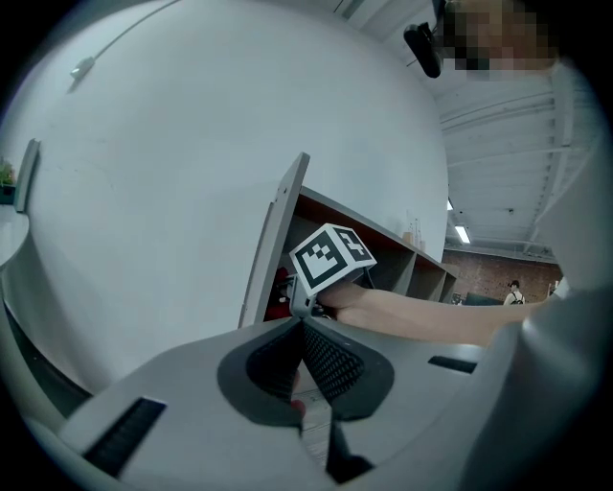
Of point x=374, y=217 and point x=203, y=297, the shallower in depth is point x=203, y=297.
In camera coordinates, point x=312, y=180 has a depth of 325 millimetres.
Along the camera's viewing axis, point x=255, y=240 is 288 millimetres out.
Measured from the camera, the farther of point x=211, y=152 and point x=361, y=168 is point x=361, y=168.
Relative to the camera, point x=226, y=191 sits at a depth of 258 millimetres.
